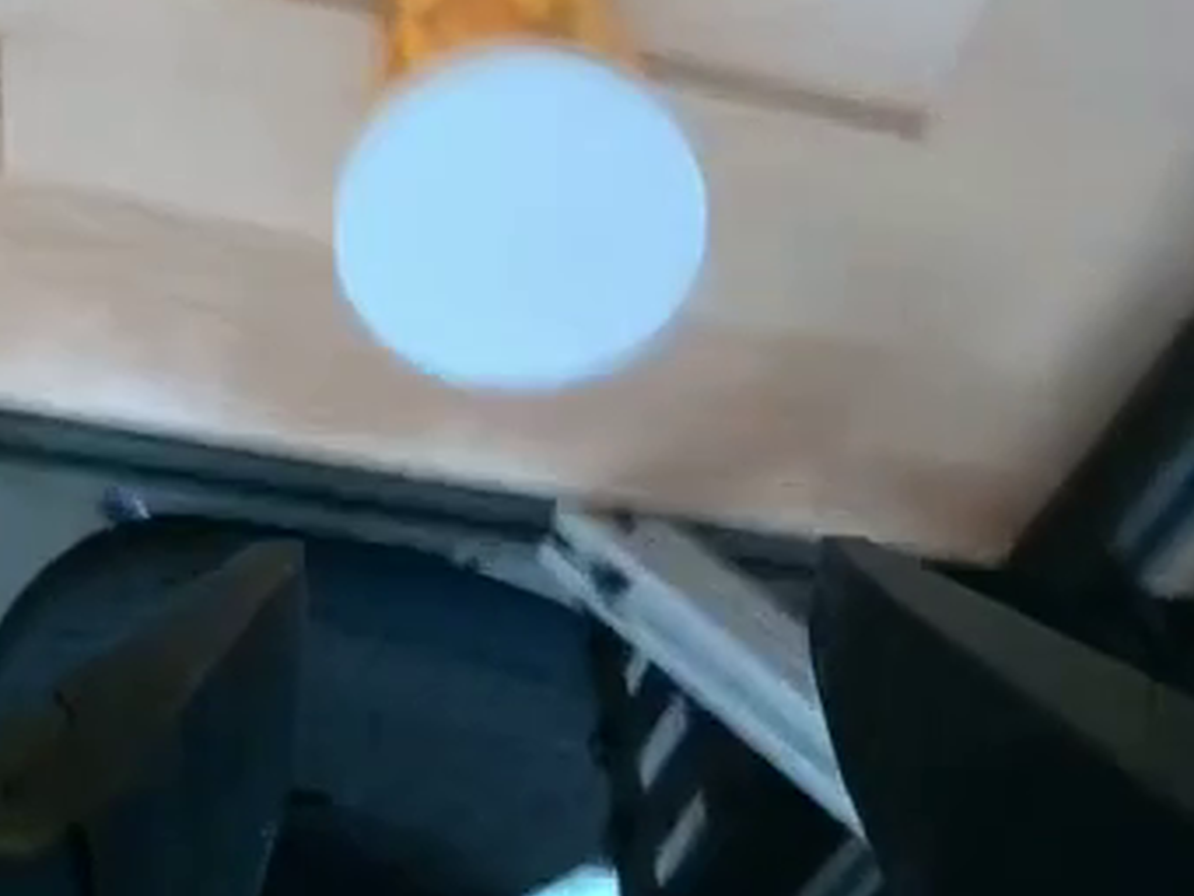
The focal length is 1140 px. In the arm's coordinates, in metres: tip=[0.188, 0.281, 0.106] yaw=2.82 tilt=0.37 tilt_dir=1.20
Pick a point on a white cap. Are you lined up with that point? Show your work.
White cap: pixel (519, 197)
Going straight down, the gripper lands at: (548, 315)
Offset right in the image ≈ -0.004 m
Offset up in the image ≈ 0.015 m
Image right, in the arm's axes = (cos(yaw), sin(yaw)) = (cos(2.82), sin(2.82)) = (-0.949, 0.316)
Image up, in the arm's axes = (-sin(yaw), cos(yaw)) = (-0.316, -0.949)
Move = offset right · image right + offset up · image up = -0.004 · (-0.949, 0.316) + 0.015 · (-0.316, -0.949) = (-0.001, -0.015) m
Goal = tip + move = (0.188, 0.281) + (-0.001, -0.015) = (0.187, 0.266) m
Length of the move = √((-0.001)² + (-0.015)²) = 0.015 m
Lined up (within 0.02 m)? 0.015 < 0.02, so yes
